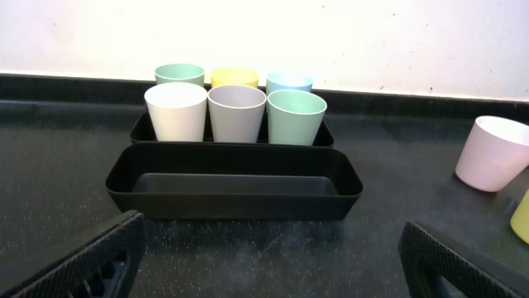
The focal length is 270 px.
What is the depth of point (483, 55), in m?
0.566
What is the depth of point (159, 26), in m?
0.441
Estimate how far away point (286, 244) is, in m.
0.273
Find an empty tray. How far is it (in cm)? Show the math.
Location: (235, 208)
Endpoints: (107, 179), (359, 182)
Span in pixels = √((359 − 107)² + (182 − 179)²) = 252 px
True span ≈ 27.2 cm
Distance = focal length × true span ÷ span in pixels = 270 × 27.2 ÷ 252 = 29.1 cm
